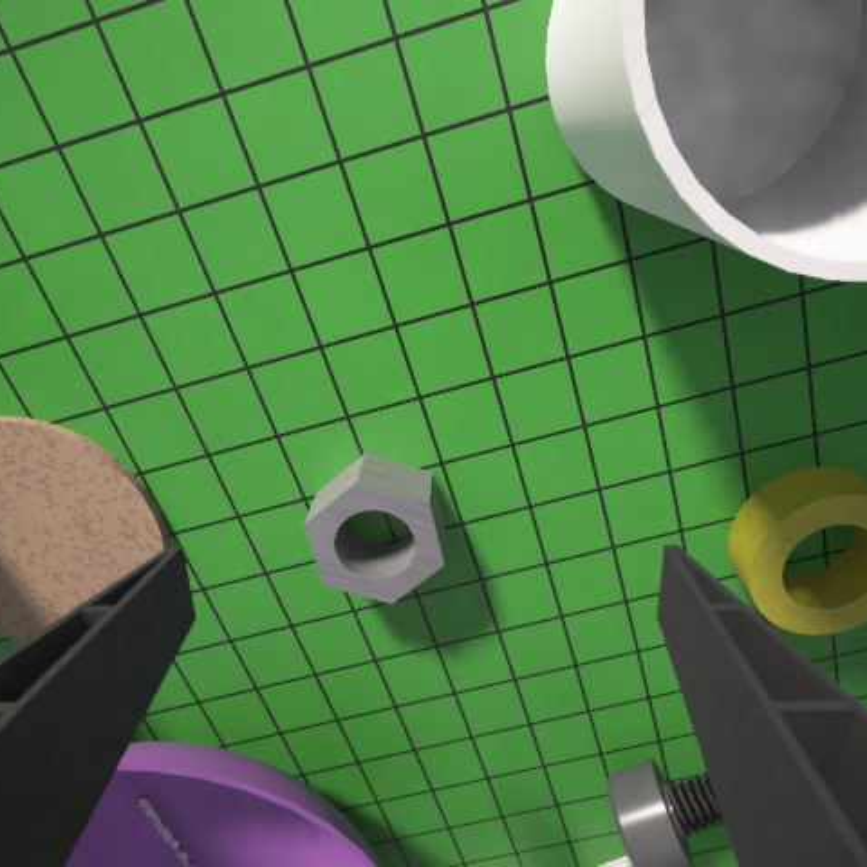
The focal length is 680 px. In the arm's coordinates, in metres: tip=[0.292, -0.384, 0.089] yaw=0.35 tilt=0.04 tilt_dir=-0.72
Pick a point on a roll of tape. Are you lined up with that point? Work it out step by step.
Roll of tape: pixel (839, 582)
Where the gripper would land: (439, 422)
Gap right in the picture ≈ 0.133 m
Gap up in the picture ≈ -0.057 m
Picture right, in the arm's axes = (cos(yaw), sin(yaw)) = (cos(0.35), sin(0.35)) = (0.939, 0.343)
Picture up, in the arm's axes = (-sin(yaw), cos(yaw)) = (-0.343, 0.939)
Move = gap right × picture right + gap up × picture up = 0.133 × (0.939, 0.343) + (-0.057) × (-0.343, 0.939) = (0.144, -0.008) m
Target = tip + move = (0.292, -0.384) + (0.144, -0.008) = (0.436, -0.392) m
Distance to move = √(0.144² + (-0.008)²) = 0.144 m
Lined up (within 0.02 m)? 0.144 ≥ 0.02, so no
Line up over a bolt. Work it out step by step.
Bolt: pixel (660, 813)
Where the gripper would land: (439, 422)
Gap right in the picture ≈ 0.074 m
Gap up in the picture ≈ -0.140 m
Picture right, in the arm's axes = (cos(yaw), sin(yaw)) = (cos(0.35), sin(0.35)) = (0.939, 0.343)
Picture up, in the arm's axes = (-sin(yaw), cos(yaw)) = (-0.343, 0.939)
Move = gap right × picture right + gap up × picture up = 0.074 × (0.939, 0.343) + (-0.140) × (-0.343, 0.939) = (0.118, -0.106) m
Target = tip + move = (0.292, -0.384) + (0.118, -0.106) = (0.410, -0.490) m
Distance to move = √(0.118² + (-0.106)²) = 0.159 m
Lined up before the move (within 0.02 m)? 0.159 ≥ 0.02, so no
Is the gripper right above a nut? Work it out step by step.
Nut: pixel (367, 557)
Where the gripper would land: (439, 422)
Gap right in the picture ≈ -0.024 m
Gap up in the picture ≈ -0.043 m
Picture right, in the arm's axes = (cos(yaw), sin(yaw)) = (cos(0.35), sin(0.35)) = (0.939, 0.343)
Picture up, in the arm's axes = (-sin(yaw), cos(yaw)) = (-0.343, 0.939)
Move = gap right × picture right + gap up × picture up = -0.024 × (0.939, 0.343) + (-0.043) × (-0.343, 0.939) = (-0.008, -0.049) m
Target = tip + move = (0.292, -0.384) + (-0.008, -0.049) = (0.284, -0.433) m
Distance to move = √((-0.008)² + (-0.049)²) = 0.050 m
Lined up (within 0.02 m)? 0.050 ≥ 0.02, so no
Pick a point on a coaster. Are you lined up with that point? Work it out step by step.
Coaster: pixel (22, 521)
Where the gripper would land: (439, 422)
Gap right in the picture ≈ -0.136 m
Gap up in the picture ≈ -0.030 m
Picture right, in the arm's axes = (cos(yaw), sin(yaw)) = (cos(0.35), sin(0.35)) = (0.939, 0.343)
Picture up, in the arm's axes = (-sin(yaw), cos(yaw)) = (-0.343, 0.939)
Move = gap right × picture right + gap up × picture up = -0.136 × (0.939, 0.343) + (-0.030) × (-0.343, 0.939) = (-0.117, -0.075) m
Target = tip + move = (0.292, -0.384) + (-0.117, -0.075) = (0.175, -0.459) m
Distance to move = √((-0.117)² + (-0.075)²) = 0.139 m
Lined up (within 0.02 m)? 0.139 ≥ 0.02, so no
